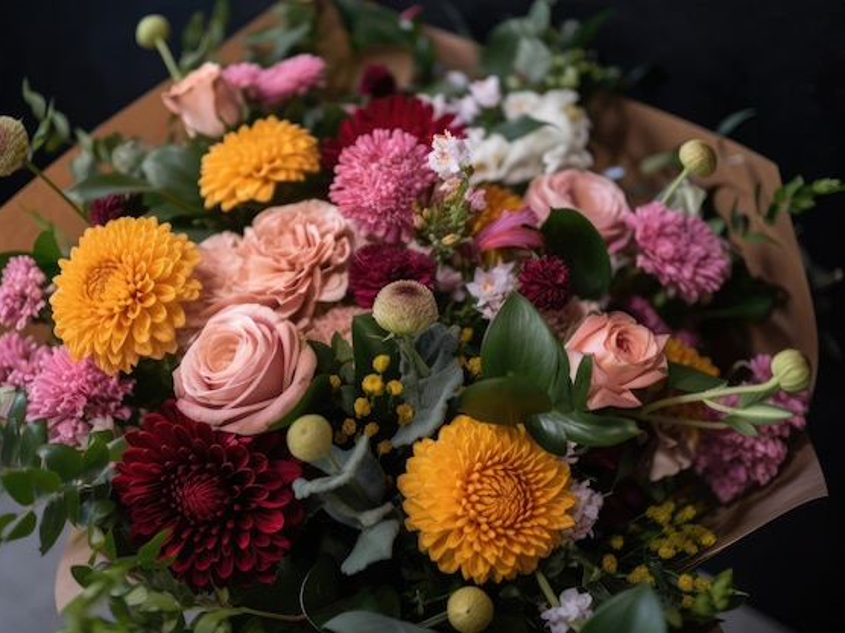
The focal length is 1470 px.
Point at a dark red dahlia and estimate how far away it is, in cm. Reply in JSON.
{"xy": [210, 498], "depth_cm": 63.9}
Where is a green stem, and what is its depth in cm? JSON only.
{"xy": [710, 395], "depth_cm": 66.0}
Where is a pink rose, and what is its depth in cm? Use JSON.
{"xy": [243, 371], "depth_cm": 64.9}
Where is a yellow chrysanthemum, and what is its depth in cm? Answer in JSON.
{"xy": [485, 500], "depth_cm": 63.4}
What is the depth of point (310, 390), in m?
0.656
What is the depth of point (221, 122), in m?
0.805
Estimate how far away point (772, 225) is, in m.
0.812
